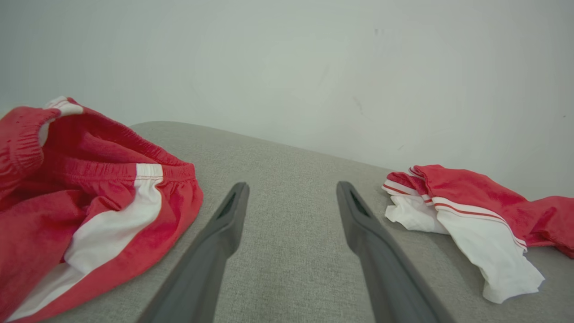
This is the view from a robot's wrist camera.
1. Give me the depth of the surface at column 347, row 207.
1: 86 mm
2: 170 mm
1: 86 mm
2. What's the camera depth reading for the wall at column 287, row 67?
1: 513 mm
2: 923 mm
1: 513 mm
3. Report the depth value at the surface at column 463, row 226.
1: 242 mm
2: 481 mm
1: 242 mm
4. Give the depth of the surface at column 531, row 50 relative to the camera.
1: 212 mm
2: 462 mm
2: 462 mm
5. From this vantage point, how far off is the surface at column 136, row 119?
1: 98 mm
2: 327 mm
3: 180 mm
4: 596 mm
4: 596 mm
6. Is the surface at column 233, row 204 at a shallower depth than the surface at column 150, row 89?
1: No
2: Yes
2: Yes
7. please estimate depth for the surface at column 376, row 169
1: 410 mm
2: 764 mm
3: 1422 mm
1: 410 mm
